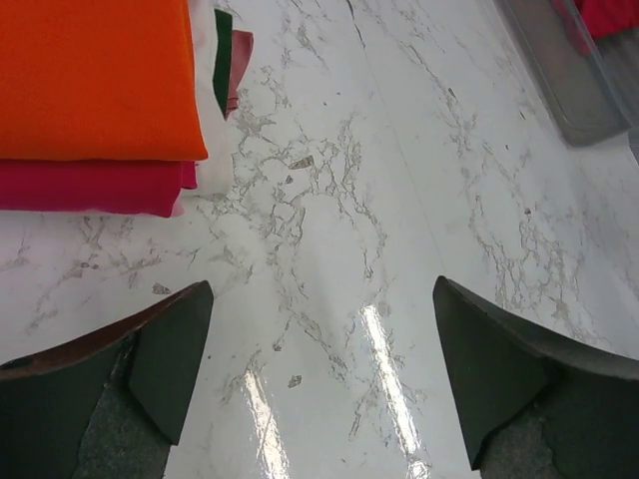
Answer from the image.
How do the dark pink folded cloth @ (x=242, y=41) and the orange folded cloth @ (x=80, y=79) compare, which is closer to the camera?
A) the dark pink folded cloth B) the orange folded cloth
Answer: B)
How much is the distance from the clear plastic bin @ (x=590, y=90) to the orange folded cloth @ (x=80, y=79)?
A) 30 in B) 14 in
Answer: A)
